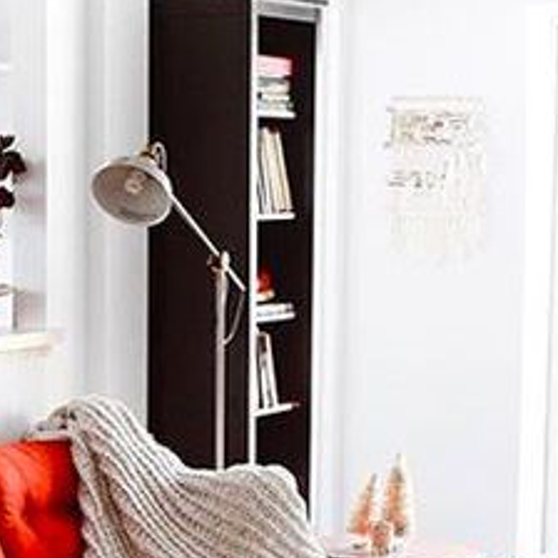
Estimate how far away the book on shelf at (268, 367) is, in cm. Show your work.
Opposite edges: (266, 332), (269, 411)
Physical span ~ 24.1 cm
Apparent span = sqrt((269 - 266)**2 + (411 - 332)**2) = 79 px
Focal length ~ 2320 px
Distance = focal length * physical span / apparent span = 2320 * 24.1 / 79 = 707.7 cm
